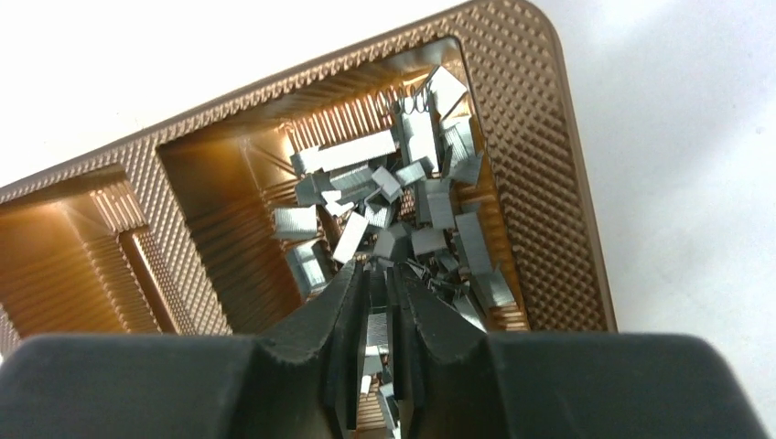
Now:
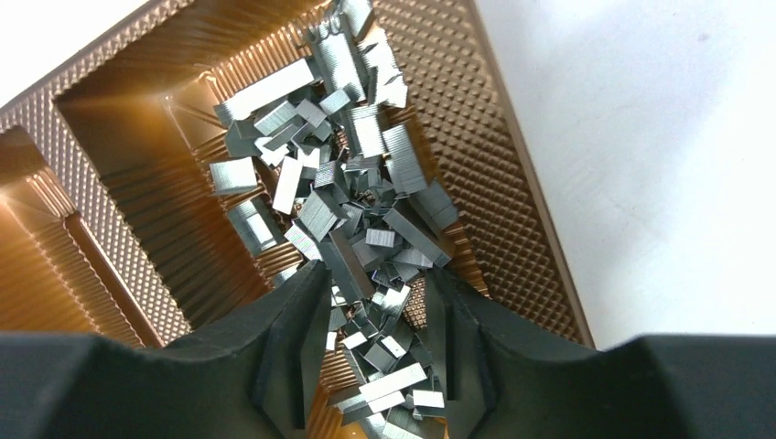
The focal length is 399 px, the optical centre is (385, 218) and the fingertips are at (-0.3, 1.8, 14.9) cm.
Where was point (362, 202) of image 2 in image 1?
[424, 265]
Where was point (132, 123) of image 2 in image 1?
[213, 164]
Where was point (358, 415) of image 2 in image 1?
out of view
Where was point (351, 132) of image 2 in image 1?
[421, 202]
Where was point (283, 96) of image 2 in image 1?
[363, 161]
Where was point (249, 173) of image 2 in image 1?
[313, 220]
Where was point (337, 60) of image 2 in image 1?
[414, 131]
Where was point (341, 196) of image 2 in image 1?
[403, 256]
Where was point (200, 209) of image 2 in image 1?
[262, 250]
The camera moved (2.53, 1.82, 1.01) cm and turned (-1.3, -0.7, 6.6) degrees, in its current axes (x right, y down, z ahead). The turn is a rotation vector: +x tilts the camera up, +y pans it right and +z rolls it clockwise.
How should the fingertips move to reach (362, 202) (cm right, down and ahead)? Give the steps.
Same point in image 1: (424, 265)
Lens distortion: small
Corrected for the turn = (424, 265) rotated by (1.3, 0.7, -6.6) degrees = (433, 251)
Disparity in x = 433 - 362 = 71 px
Pixels from centre = 433 - 385 = 48 px
Depth = (focal length * move right - pixels from centre * move ahead) / disparity = (399 * 2.53 - 48 * 1.01) / 71 = (1009.47 - 48.48) / 71 = 960.99 / 71 = 13.5 cm
Right of the camera = (x - centre x) * depth / focal length = (362 - 385) * 13.5 / 399 = -0.8 cm
Down from the camera = (y - centre y) * depth / focal length = (202 - 218) * 13.5 / 399 = -0.5 cm
From the fingertips = (right, down, depth) - fingertips = (-0.8, -0.5, 13.5) - (-0.3, 1.8, 14.9) = (-0.5, -2.3, -1.4) cm
Between the fingers? no
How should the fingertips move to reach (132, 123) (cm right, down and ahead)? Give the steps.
Same point in image 1: (213, 164)
Lens distortion: small
Corrected for the turn = (213, 164) rotated by (1.3, 0.7, -6.6) degrees = (213, 175)
Disparity in x = 213 - 132 = 81 px
Pixels from centre = 213 - 385 = -172 px
Depth = (focal length * move right - pixels from centre * move ahead) / disparity = (399 * 2.53 - (-172) * 1.01) / 81 = (1009.47 - (-173.72)) / 81 = 1183.19 / 81 = 14.6 cm
Right of the camera: about -9.4 cm
Down from the camera: about -3.6 cm
From the fingertips = (right, down, depth) - fingertips = (-9.4, -3.6, 14.6) - (-0.3, 1.8, 14.9) = (-9.1, -5.4, -0.3) cm
Between the fingers? no
